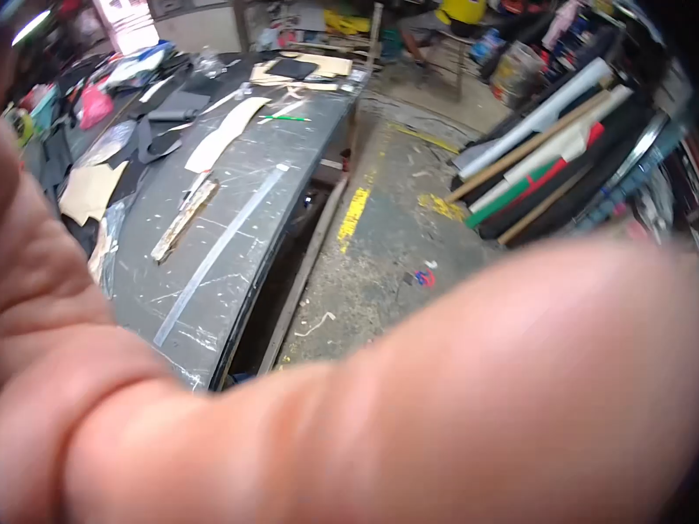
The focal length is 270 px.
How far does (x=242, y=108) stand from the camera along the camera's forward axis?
76.5cm

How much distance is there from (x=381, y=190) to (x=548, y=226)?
118.3 cm

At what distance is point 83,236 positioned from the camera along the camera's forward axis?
0.54 metres

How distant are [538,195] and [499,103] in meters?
1.11

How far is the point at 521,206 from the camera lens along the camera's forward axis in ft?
4.87

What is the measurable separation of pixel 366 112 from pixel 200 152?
5.506ft

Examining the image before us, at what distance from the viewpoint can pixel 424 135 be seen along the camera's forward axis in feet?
6.28

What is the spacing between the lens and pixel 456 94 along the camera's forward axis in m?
1.81

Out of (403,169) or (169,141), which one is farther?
(403,169)

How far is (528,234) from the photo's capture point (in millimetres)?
1494

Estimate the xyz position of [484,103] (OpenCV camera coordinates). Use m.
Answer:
(1.237, -1.422, 1.880)

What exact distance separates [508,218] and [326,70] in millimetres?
1403

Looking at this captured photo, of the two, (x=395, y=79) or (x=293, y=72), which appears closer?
(x=293, y=72)

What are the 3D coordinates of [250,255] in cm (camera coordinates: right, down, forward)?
(-23.4, -1.8, 61.1)

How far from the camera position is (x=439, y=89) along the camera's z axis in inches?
72.82

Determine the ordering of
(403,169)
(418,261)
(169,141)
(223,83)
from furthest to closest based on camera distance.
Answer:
(403,169)
(418,261)
(223,83)
(169,141)

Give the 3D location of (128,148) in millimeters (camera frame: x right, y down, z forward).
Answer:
(-868, -477, 730)

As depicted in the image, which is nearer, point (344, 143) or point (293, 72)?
point (293, 72)

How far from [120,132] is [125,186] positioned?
1.236ft

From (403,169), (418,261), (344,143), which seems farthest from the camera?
(403,169)

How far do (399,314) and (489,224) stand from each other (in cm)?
90.4

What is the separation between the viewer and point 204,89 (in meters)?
0.83

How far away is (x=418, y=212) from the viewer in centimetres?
172.5
